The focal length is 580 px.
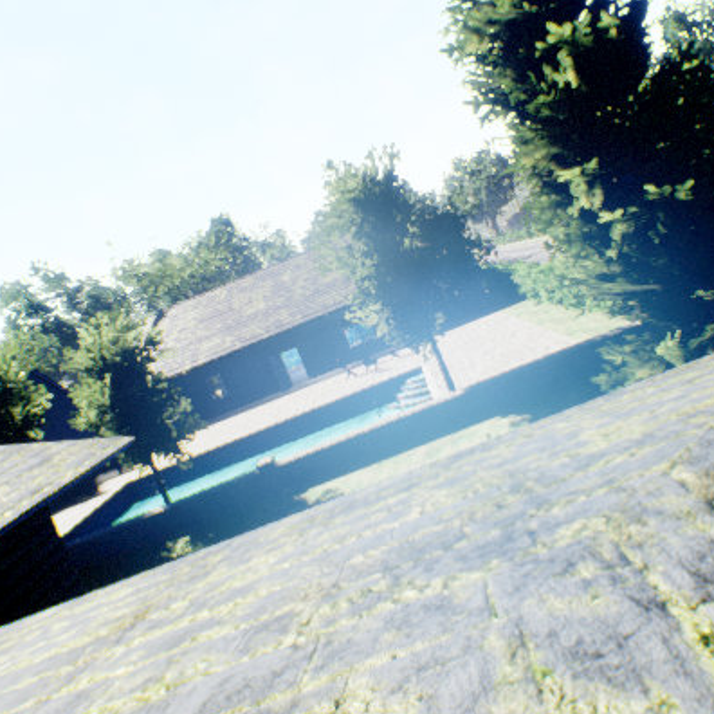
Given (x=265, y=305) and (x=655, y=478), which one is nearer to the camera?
(x=655, y=478)

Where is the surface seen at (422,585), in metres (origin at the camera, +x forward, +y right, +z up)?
(2.11, 0.23, -0.79)

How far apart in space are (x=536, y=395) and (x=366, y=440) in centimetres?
466

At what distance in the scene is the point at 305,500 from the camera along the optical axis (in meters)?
14.9

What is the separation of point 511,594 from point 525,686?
1.28 ft

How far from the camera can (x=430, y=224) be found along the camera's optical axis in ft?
50.0

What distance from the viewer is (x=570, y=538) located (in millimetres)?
1975

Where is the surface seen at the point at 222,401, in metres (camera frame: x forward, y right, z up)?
(36.71, -8.40, -2.61)

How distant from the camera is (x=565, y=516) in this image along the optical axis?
2.21 m

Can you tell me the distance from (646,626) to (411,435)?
47.3 feet

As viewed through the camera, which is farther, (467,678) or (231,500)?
(231,500)

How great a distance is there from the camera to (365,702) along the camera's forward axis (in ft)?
4.85

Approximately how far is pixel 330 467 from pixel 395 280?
5419 millimetres

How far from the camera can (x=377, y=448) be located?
1588 centimetres

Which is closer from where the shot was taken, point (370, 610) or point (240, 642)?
point (370, 610)

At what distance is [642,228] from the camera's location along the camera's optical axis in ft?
31.5

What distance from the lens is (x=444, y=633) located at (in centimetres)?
166

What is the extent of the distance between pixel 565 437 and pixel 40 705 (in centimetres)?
298

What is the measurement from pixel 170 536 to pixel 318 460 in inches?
183

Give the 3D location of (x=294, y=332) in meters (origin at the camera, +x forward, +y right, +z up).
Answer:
(35.79, -3.83, 1.64)

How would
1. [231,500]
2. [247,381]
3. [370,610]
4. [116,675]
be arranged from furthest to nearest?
1. [247,381]
2. [231,500]
3. [116,675]
4. [370,610]

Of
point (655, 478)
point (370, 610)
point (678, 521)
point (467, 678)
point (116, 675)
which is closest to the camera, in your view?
point (467, 678)
